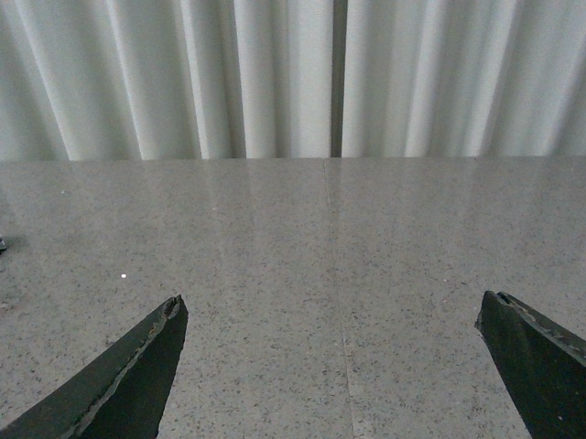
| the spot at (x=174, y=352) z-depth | 0.091 meters |
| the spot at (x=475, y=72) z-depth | 0.636 meters |
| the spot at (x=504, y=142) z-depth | 0.695 meters |
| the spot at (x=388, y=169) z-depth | 0.617 meters |
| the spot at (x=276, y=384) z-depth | 0.268 meters |
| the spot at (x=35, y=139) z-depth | 0.714 meters |
